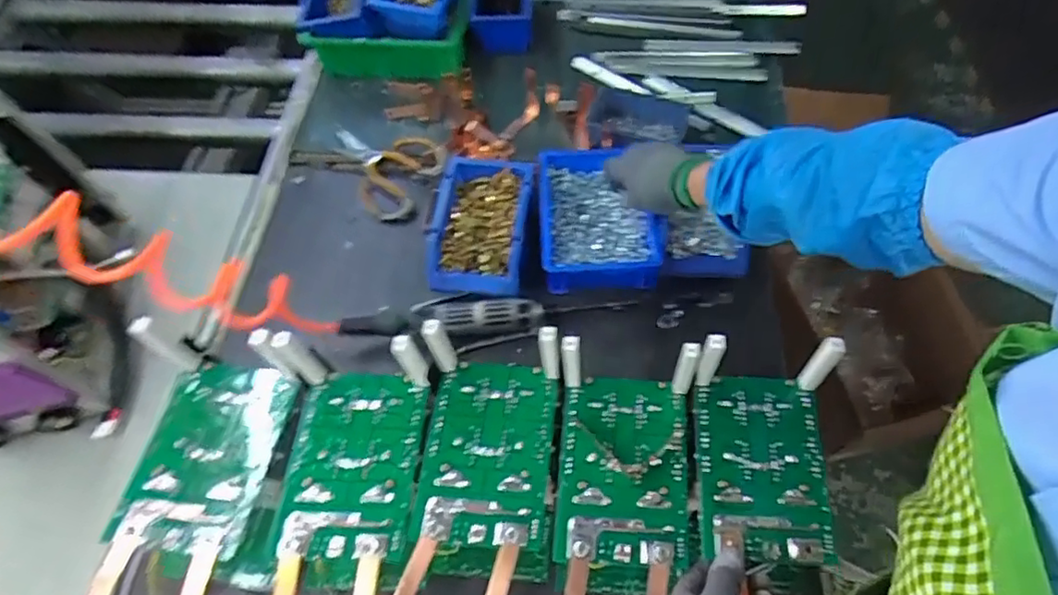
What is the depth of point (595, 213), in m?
0.754
